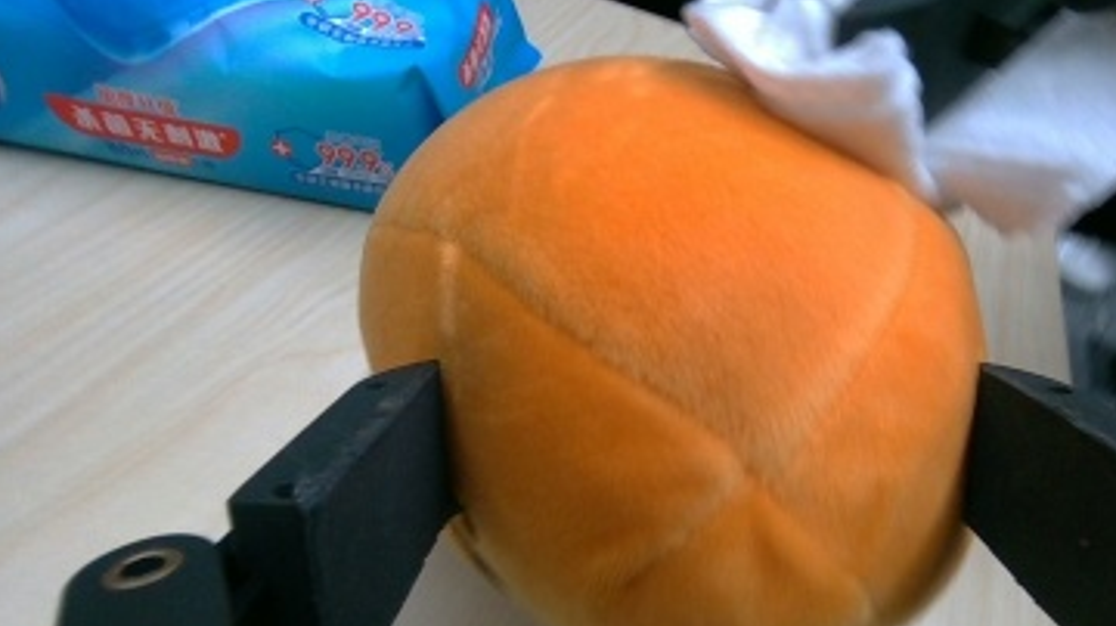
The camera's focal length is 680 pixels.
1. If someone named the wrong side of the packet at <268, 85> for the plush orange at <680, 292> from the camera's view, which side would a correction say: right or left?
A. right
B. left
A.
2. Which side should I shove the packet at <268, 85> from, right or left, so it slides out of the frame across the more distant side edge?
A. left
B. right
A.
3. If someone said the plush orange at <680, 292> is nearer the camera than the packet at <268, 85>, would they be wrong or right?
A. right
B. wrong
A.
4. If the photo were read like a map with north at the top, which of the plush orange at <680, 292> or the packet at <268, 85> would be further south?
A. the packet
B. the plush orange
B.
